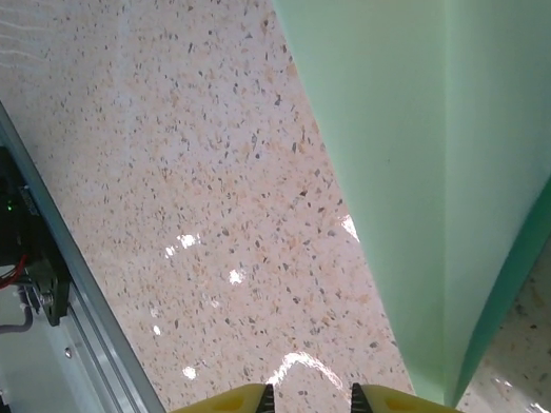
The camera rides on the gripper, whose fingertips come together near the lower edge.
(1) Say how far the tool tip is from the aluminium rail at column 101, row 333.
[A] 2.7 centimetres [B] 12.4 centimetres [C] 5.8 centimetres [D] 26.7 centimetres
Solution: [D]
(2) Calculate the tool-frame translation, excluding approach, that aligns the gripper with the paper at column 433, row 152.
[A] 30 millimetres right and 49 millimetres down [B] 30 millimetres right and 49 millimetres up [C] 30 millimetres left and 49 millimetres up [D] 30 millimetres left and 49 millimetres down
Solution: [B]
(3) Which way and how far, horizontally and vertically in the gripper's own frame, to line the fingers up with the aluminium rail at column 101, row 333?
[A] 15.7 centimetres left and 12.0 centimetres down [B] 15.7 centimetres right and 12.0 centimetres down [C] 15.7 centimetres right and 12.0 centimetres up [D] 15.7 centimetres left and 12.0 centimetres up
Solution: [A]
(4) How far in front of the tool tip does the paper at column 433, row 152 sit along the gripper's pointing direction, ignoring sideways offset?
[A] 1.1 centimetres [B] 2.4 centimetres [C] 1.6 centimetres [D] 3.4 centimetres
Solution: [D]
